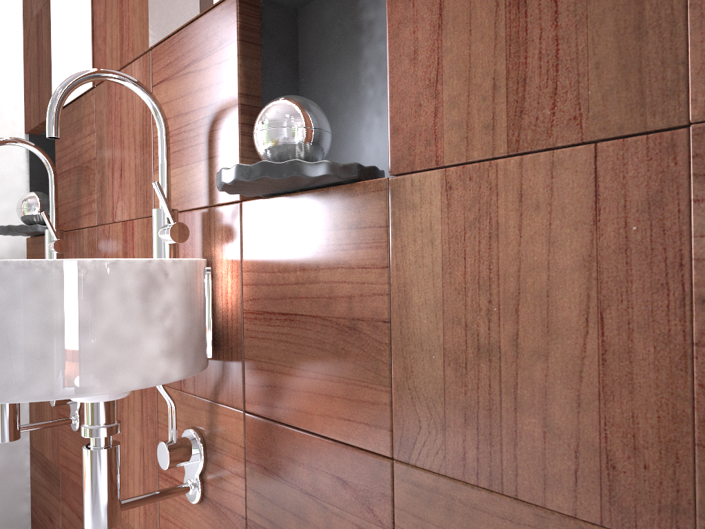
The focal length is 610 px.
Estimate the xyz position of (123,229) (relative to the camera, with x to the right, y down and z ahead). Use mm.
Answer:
(-479, -73, 1277)

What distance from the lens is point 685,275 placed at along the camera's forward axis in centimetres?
45

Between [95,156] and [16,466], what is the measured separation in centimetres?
106

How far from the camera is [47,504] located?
1.74 metres

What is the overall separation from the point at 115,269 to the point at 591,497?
581mm

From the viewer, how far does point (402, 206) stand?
2.19 ft

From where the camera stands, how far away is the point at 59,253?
1478 mm

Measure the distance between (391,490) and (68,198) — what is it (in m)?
1.23

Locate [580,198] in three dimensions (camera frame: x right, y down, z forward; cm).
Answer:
(19, -6, 51)

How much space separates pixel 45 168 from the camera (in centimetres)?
191

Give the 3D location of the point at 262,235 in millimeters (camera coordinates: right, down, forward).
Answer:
(-129, -41, 880)

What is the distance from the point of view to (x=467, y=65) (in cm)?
60

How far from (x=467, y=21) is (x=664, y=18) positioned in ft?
0.63

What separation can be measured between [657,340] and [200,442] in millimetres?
770

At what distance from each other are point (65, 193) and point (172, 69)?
0.65 meters

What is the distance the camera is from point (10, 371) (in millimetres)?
704

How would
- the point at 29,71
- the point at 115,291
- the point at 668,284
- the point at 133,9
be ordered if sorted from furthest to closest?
the point at 29,71 > the point at 133,9 > the point at 115,291 > the point at 668,284

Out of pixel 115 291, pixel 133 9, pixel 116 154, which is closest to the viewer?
pixel 115 291

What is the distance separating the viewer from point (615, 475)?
49 cm

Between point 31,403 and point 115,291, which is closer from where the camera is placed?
point 115,291

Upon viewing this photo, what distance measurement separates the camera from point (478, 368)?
23.4 inches

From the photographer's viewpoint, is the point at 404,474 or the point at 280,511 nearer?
the point at 404,474

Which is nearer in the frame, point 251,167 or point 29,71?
point 251,167
